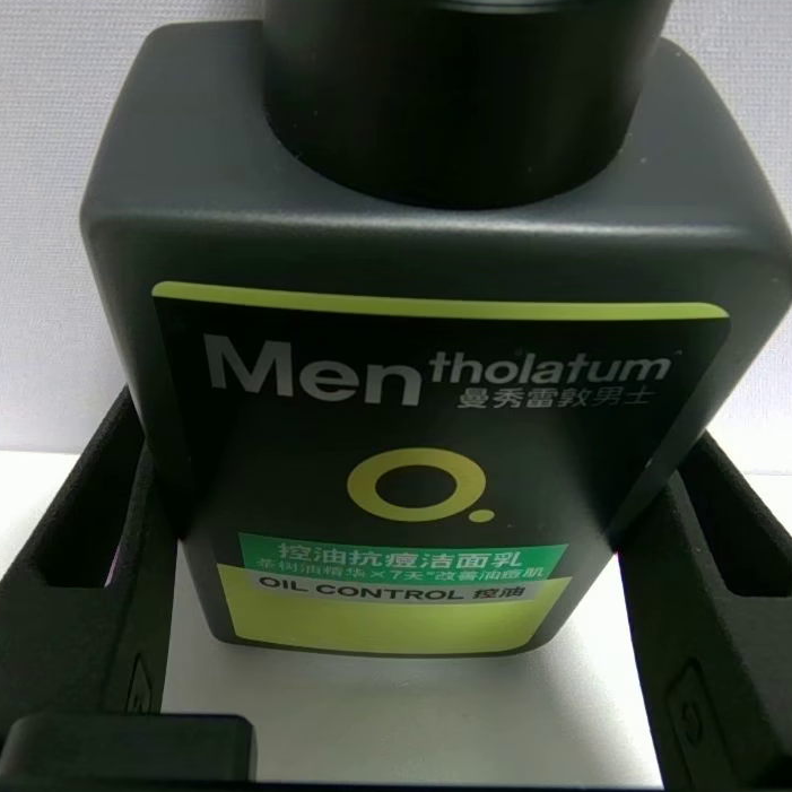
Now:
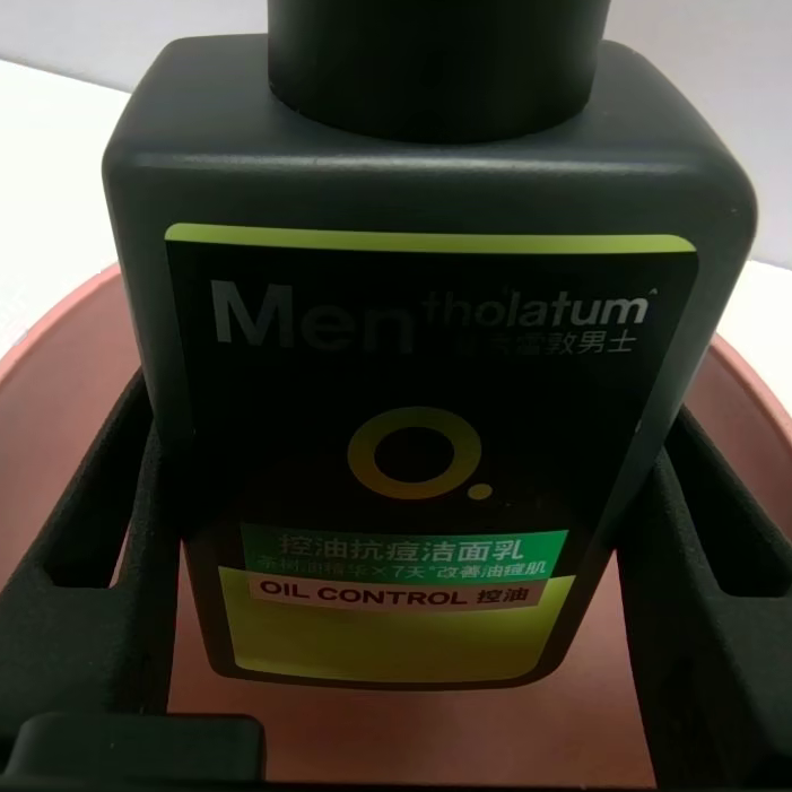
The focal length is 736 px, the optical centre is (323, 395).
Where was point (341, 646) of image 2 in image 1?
moved
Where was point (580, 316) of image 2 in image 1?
on the gripper
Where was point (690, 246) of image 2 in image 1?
on the gripper
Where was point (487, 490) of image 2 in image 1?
on the gripper
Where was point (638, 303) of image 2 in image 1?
on the gripper
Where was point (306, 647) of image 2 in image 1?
moved
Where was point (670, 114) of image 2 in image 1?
on the gripper
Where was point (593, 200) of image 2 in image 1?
on the gripper
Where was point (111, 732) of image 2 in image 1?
on the gripper
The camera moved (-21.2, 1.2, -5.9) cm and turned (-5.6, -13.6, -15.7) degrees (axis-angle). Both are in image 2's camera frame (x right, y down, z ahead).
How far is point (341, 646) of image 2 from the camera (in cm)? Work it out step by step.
Same point in image 1: it moved, so can't triangulate
Estimated depth ≈ 11.4 cm
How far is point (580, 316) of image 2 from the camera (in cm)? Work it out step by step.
Same point in image 1: it moves with the camera, so can't triangulate
Estimated depth ≈ 7.2 cm
